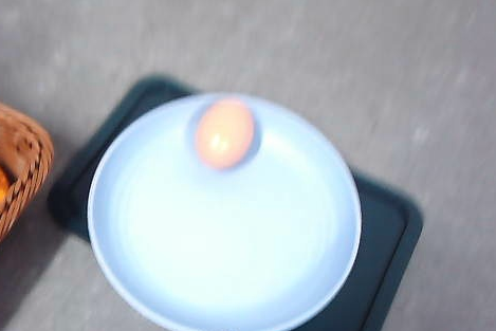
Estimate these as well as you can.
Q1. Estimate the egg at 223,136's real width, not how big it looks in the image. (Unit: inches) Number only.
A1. 1.7

